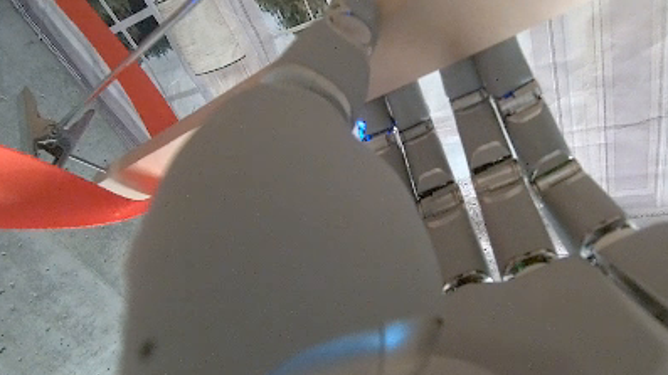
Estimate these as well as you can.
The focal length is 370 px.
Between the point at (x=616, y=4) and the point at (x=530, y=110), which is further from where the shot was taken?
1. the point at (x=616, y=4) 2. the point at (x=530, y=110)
1
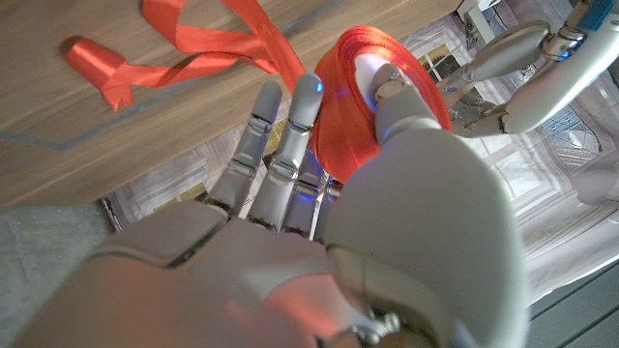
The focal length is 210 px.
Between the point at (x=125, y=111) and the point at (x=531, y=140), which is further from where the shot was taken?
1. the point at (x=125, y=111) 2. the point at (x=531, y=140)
2
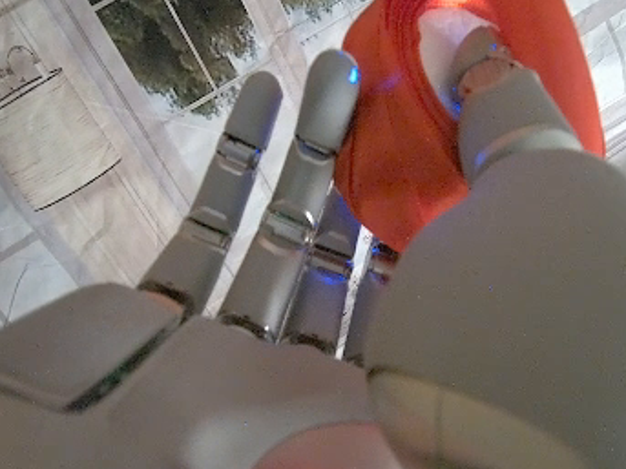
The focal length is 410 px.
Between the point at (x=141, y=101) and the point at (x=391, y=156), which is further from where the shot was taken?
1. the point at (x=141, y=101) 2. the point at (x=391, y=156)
1
